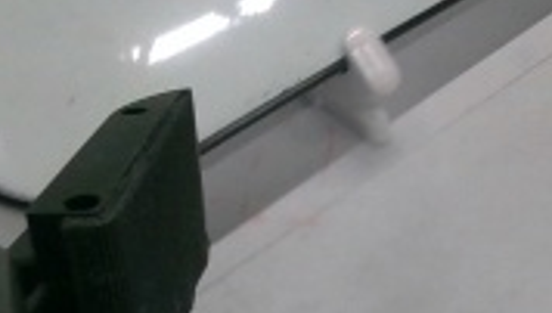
Prompt: What's the depth of pixel [246, 268] in this frame?
Response: 19.5 centimetres.

Prompt: Nearer to camera: pixel [324, 44], or pixel [100, 237]?
Response: Pixel [100, 237].

Prompt: which of pixel [271, 82] and pixel [507, 119] does the camera see from farther away
Response: Pixel [507, 119].

Prompt: Kindly provide the distance between pixel [246, 268] and pixel [324, 44].
Response: 7.1 centimetres.

